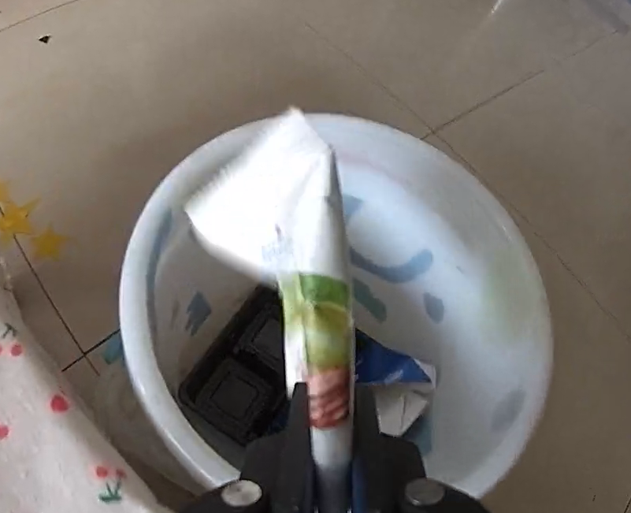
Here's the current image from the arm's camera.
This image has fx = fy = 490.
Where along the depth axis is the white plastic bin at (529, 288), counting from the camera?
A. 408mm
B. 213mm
B
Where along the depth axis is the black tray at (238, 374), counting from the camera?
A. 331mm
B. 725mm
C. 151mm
A
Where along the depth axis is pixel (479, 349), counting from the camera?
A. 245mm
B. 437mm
A
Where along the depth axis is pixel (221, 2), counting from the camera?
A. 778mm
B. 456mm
A
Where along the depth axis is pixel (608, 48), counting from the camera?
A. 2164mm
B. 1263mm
B
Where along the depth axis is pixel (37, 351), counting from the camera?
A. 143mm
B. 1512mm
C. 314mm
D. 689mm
A
